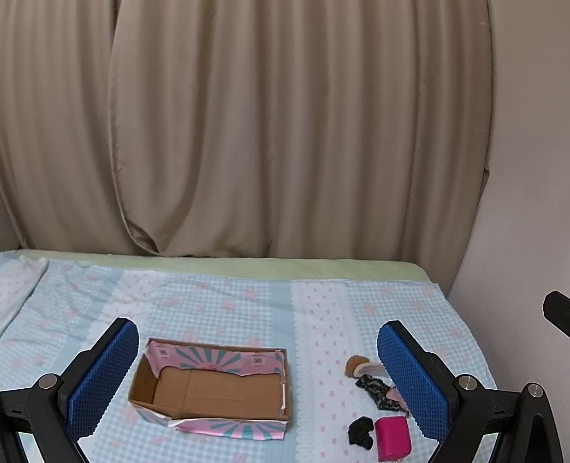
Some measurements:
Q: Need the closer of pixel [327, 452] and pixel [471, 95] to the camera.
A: pixel [327, 452]
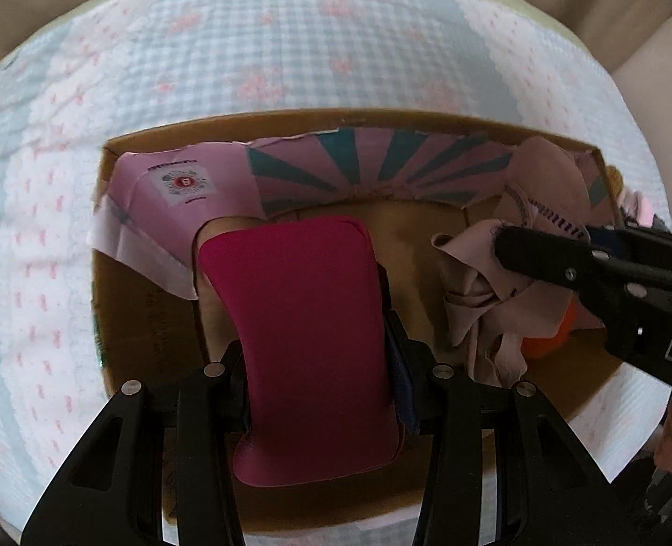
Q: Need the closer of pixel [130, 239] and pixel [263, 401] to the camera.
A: pixel [263, 401]
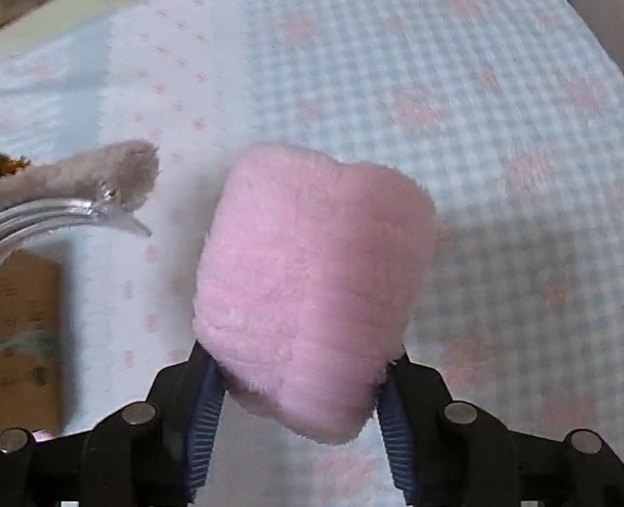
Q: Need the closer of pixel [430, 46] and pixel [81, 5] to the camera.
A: pixel [430, 46]
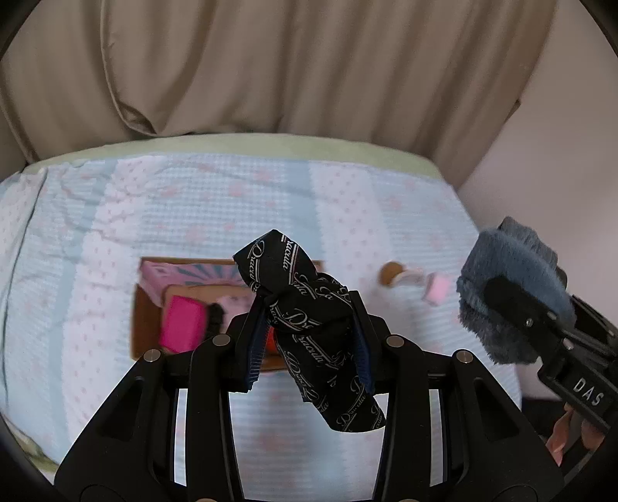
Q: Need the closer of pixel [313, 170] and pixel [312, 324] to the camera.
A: pixel [312, 324]
